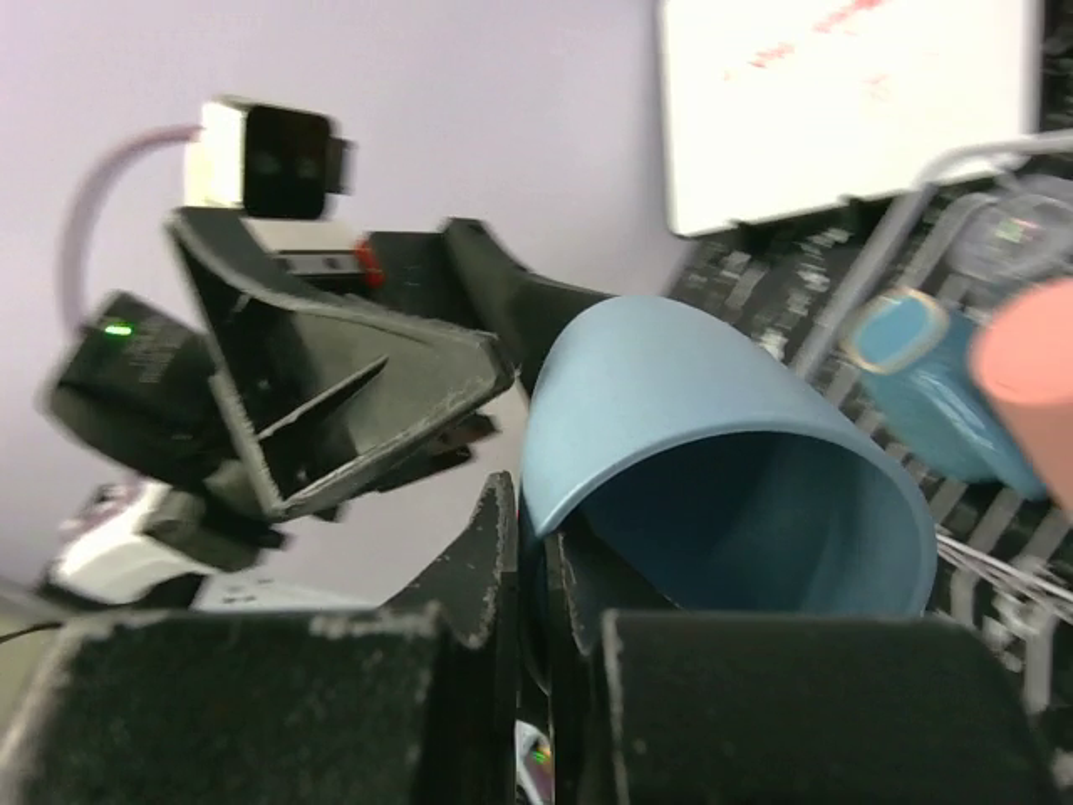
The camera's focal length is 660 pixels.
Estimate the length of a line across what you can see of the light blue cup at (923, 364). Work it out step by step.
Physical size ~ 12.3 cm
Edge pixels: (887, 294), (984, 480)
Size in the image = sqrt((984 - 887)**2 + (480 - 294)**2) = 210 px
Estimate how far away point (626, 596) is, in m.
0.082
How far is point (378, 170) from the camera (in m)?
0.727
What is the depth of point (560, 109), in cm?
78.1
